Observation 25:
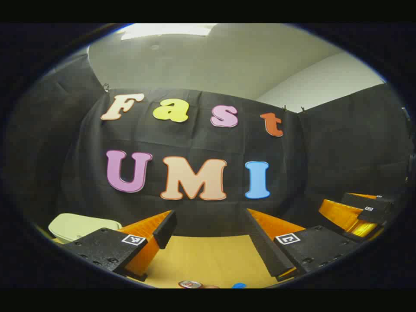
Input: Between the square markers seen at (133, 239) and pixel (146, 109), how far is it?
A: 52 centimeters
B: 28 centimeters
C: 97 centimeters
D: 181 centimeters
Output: C
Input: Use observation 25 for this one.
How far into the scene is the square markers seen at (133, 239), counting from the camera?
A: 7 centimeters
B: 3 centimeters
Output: A
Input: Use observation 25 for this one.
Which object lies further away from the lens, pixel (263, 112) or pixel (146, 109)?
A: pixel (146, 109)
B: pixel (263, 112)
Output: B
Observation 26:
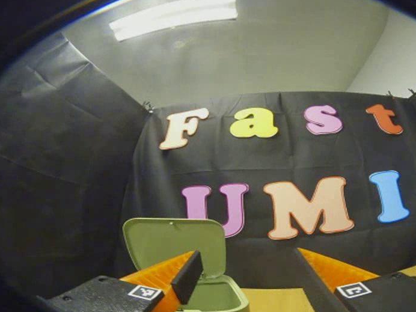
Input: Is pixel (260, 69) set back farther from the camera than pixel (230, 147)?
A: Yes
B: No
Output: A
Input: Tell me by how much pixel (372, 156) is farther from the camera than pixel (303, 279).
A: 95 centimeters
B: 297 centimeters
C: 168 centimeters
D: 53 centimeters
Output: D
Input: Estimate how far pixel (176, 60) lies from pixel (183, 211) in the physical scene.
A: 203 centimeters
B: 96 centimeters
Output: A
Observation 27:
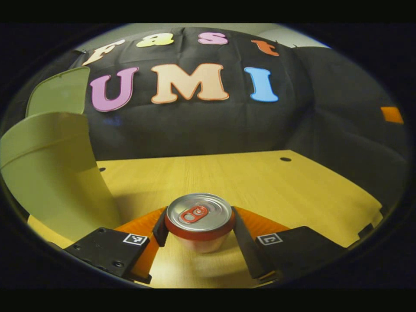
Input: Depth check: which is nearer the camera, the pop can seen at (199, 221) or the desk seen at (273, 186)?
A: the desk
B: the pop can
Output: B
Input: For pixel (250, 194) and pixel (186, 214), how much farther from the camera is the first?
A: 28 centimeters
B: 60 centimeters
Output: A
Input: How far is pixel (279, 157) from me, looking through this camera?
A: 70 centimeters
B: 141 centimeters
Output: A
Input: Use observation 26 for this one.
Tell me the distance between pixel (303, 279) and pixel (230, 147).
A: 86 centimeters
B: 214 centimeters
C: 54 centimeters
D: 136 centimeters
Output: A
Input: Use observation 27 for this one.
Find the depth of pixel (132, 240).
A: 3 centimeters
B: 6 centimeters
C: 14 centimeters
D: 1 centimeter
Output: B
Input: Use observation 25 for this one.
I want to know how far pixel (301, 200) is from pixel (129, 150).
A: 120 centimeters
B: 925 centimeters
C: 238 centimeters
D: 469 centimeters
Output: A
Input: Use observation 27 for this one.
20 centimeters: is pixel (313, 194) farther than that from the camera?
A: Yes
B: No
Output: A
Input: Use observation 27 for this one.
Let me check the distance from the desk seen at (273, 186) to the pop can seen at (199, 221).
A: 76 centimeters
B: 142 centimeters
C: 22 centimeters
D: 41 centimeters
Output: D
